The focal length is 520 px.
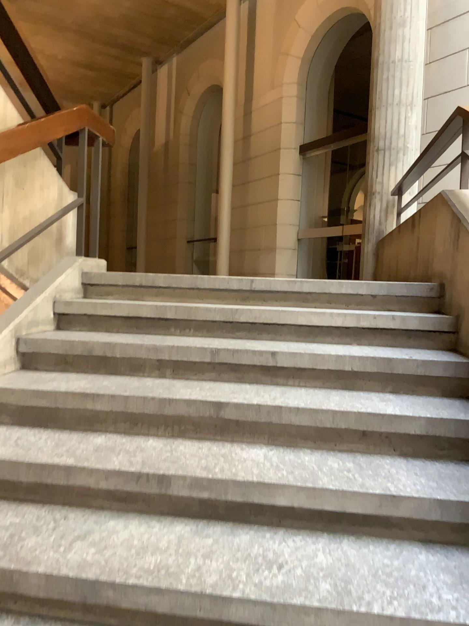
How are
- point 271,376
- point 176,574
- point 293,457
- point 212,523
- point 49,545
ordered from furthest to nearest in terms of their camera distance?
1. point 271,376
2. point 293,457
3. point 212,523
4. point 49,545
5. point 176,574

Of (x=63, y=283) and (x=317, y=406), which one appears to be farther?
(x=63, y=283)

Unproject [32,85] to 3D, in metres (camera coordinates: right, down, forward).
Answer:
(-1.07, -1.16, 2.76)

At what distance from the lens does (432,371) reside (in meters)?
2.10

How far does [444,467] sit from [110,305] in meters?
1.68

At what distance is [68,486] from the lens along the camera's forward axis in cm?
166

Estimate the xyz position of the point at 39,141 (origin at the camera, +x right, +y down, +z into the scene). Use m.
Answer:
(-0.93, -0.79, 2.51)

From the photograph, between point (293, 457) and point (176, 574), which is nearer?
point (176, 574)

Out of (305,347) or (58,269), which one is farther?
(58,269)

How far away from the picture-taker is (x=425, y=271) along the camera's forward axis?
3.05 metres

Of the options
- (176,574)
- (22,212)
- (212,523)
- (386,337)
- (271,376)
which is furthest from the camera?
(22,212)

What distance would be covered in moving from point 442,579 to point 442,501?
8.4 inches

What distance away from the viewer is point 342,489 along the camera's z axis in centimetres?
151

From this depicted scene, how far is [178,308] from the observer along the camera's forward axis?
8.42 ft

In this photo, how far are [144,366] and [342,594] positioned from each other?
127cm

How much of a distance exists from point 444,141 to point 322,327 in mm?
1756

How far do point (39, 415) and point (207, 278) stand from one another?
1209mm

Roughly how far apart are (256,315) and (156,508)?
1139mm

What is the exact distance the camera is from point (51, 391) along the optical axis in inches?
78.6

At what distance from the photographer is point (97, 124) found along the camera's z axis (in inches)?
122

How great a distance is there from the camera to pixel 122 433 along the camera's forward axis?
1889mm

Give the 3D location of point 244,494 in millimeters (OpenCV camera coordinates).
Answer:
(32, 558, 1552)

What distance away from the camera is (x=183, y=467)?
5.44ft
